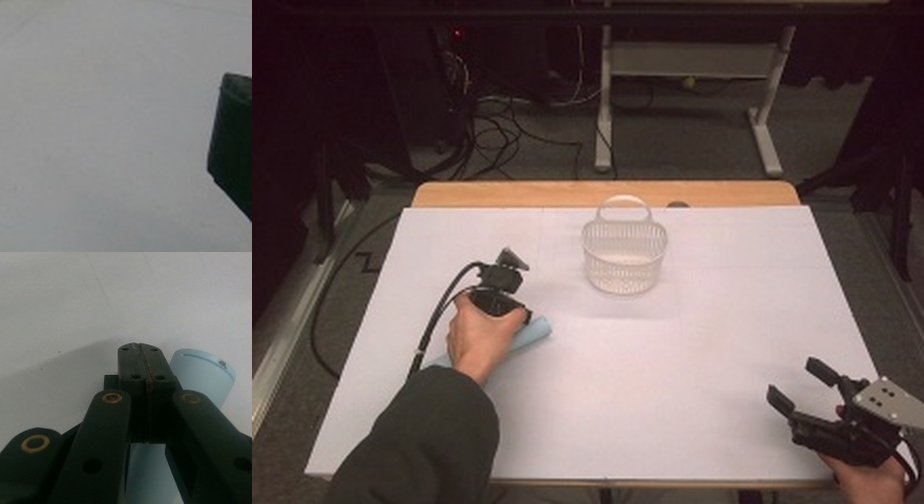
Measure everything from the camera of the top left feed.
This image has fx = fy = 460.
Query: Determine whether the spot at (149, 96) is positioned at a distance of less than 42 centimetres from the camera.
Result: Yes
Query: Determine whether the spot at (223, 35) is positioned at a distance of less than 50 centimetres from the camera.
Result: Yes
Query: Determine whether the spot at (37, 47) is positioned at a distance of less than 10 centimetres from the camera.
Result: No
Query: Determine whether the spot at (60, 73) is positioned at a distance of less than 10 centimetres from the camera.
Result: No
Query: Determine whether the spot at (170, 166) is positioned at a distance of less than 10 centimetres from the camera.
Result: No
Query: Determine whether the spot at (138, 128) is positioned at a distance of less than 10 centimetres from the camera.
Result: No
